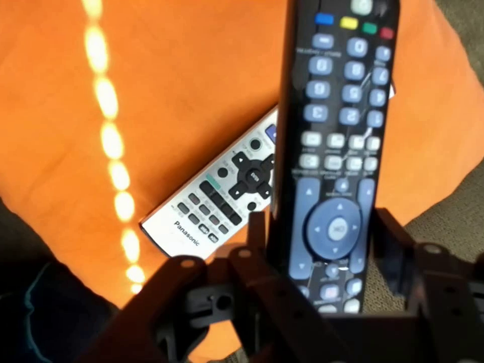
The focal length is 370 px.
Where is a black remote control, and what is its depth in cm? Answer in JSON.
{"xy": [340, 31], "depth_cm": 14.3}
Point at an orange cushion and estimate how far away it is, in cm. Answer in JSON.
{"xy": [15, 117], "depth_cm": 22.5}
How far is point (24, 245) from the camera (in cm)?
44.8
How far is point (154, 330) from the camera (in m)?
0.090
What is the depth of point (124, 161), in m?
0.237
